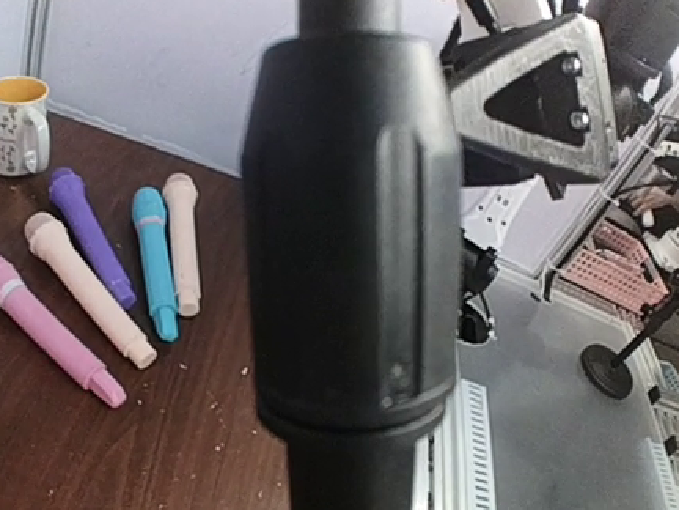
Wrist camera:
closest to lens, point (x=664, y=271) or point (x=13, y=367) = Point (x=13, y=367)
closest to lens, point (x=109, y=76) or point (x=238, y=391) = Point (x=238, y=391)
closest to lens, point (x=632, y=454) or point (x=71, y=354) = Point (x=71, y=354)
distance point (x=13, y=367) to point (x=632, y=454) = 83.4 cm
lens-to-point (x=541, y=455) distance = 62.2 cm
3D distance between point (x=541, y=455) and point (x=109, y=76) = 89.6 cm
